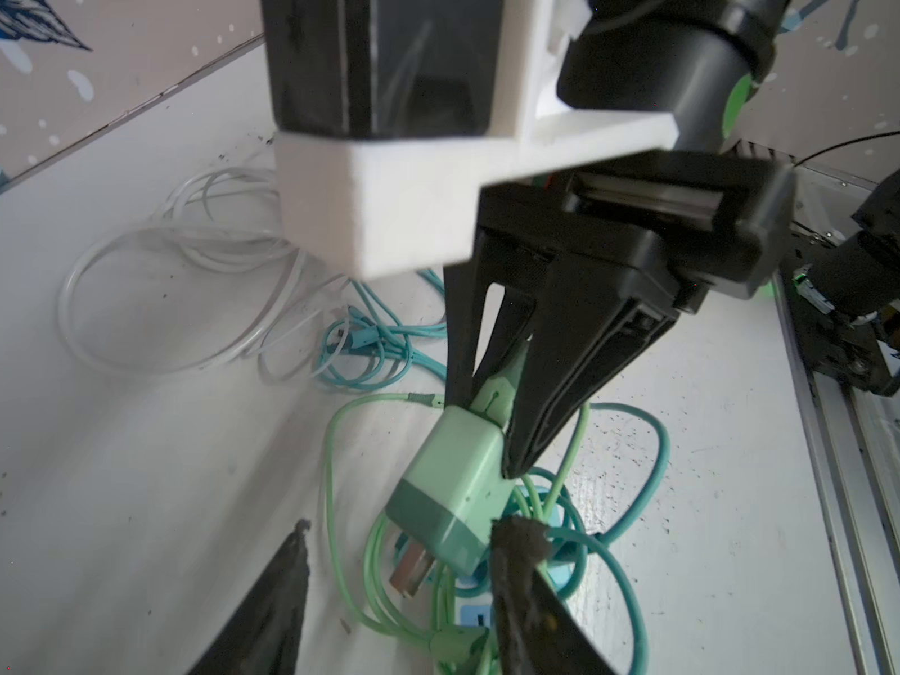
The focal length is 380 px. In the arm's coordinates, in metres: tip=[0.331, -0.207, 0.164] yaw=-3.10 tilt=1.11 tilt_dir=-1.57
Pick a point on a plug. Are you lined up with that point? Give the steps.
Plug: pixel (449, 496)
Going straight down, the gripper lands at: (371, 598)
Offset right in the picture ~ 0.020 m
Offset up in the picture ~ 0.018 m
Picture right, in the arm's axes = (cos(yaw), sin(yaw)) = (cos(-3.10), sin(-3.10)) = (-0.999, -0.042)
Picture up, in the arm's axes = (-sin(yaw), cos(yaw)) = (0.042, -0.999)
Move = offset right * picture right + offset up * picture up = 0.020 * (-0.999, -0.042) + 0.018 * (0.042, -0.999) = (-0.019, -0.019) m
New position = tip + move = (0.331, -0.207) + (-0.019, -0.019) = (0.312, -0.226) m
Length of the move = sqrt((-0.019)**2 + (-0.019)**2) = 0.027 m
Lined up (within 0.02 m)? 0.027 >= 0.02, so no
